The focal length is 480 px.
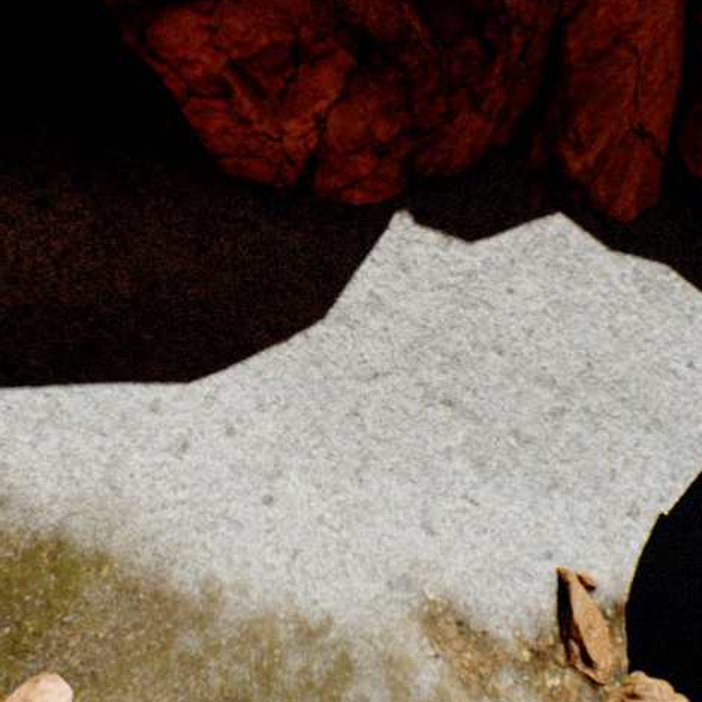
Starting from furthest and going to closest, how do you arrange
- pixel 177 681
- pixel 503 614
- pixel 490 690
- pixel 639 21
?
pixel 639 21, pixel 503 614, pixel 490 690, pixel 177 681

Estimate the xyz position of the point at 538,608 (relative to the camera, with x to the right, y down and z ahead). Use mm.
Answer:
(2992, 4179, 8073)

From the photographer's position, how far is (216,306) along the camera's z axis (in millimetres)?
8004

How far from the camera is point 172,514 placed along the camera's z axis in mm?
6576

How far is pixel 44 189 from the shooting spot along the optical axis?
7458mm

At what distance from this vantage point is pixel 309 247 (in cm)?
861

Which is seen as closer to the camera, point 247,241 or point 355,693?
point 355,693

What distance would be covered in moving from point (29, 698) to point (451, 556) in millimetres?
5919

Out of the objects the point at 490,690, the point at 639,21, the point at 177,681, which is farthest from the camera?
the point at 639,21

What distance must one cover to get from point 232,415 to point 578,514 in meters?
6.48

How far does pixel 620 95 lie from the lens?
10270 mm

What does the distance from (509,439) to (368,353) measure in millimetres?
2995

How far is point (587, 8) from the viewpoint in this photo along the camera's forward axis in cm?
961

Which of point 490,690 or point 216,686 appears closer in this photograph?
point 216,686

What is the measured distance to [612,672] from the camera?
825cm

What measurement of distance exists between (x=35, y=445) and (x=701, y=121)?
52.6 ft

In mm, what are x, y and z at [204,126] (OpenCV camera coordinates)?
(-2620, -3971, 8272)

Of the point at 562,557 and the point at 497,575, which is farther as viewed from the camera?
the point at 562,557

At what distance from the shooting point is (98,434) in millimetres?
6792

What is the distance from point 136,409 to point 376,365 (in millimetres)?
3998

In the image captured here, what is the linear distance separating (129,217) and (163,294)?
57.3 inches

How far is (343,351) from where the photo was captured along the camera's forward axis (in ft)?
27.3

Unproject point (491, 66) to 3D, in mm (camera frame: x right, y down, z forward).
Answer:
(2456, -5062, 8787)
